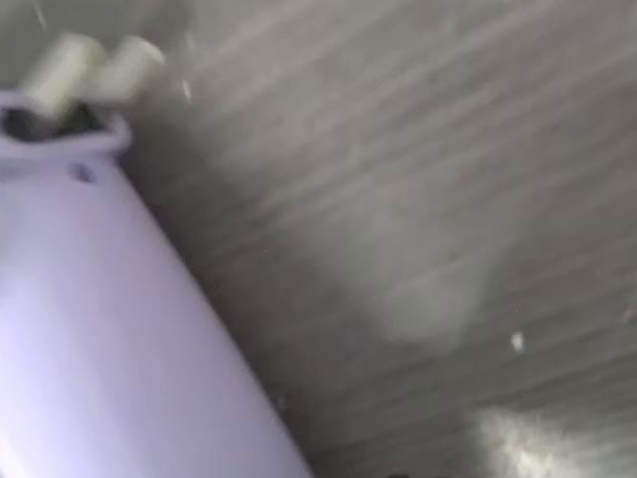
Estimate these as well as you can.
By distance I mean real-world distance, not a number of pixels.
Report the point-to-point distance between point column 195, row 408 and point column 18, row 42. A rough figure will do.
approx 3 inches
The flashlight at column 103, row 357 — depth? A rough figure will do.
I'd say 4 inches.
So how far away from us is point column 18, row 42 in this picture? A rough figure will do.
Somewhere near 5 inches.
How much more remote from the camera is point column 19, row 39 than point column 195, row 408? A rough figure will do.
Depth difference is 1 inch.
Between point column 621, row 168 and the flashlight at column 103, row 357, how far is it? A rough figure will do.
roughly 3 inches
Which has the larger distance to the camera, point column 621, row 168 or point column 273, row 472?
Point column 273, row 472, by depth.
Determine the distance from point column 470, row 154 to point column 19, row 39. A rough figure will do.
Roughly 4 inches in a straight line.
